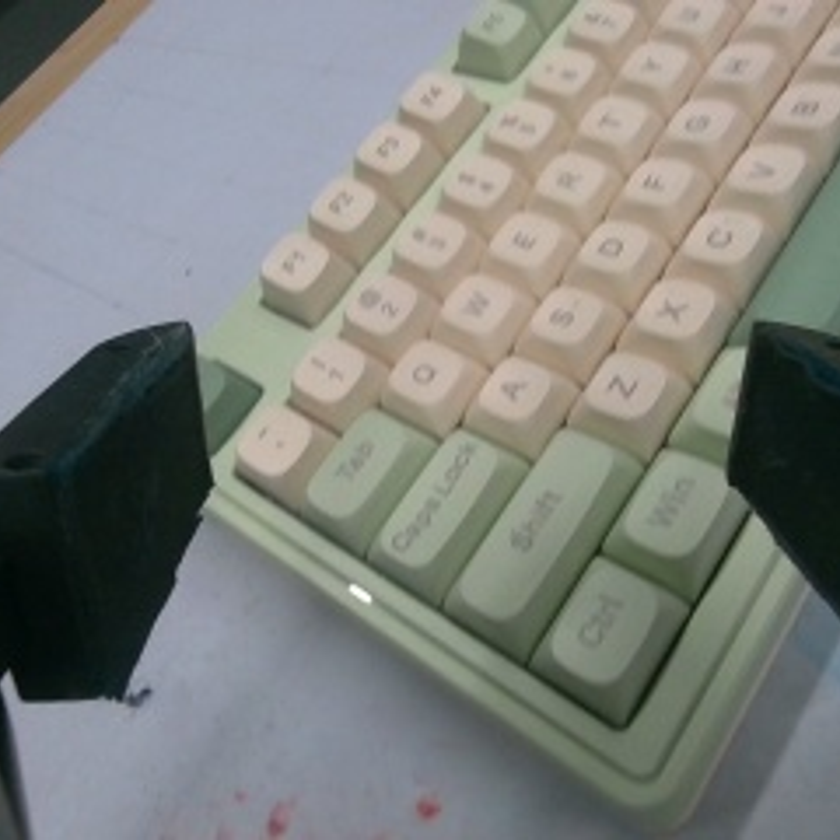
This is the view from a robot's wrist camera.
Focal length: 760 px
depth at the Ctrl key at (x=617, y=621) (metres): 0.12
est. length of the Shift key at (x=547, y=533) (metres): 0.04
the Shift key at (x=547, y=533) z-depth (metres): 0.13
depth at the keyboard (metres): 0.16
